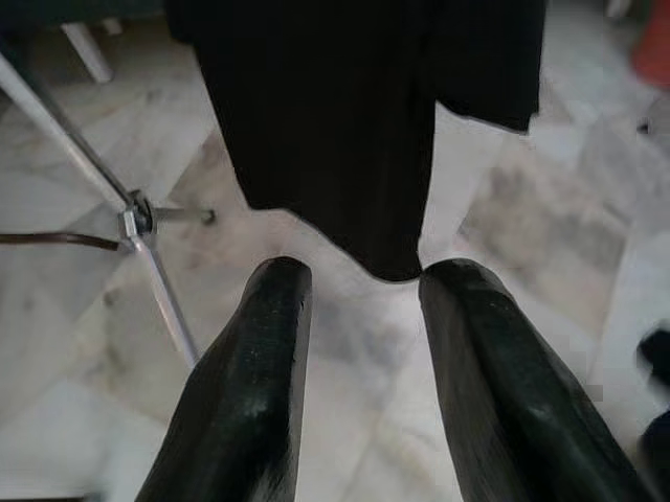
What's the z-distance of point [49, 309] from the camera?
Around 80.5 cm
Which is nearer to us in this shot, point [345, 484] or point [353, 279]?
Point [345, 484]
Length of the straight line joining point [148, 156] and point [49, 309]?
Around 39.7 cm
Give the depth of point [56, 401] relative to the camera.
Around 72.1 cm
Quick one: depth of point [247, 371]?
Around 5.9 cm
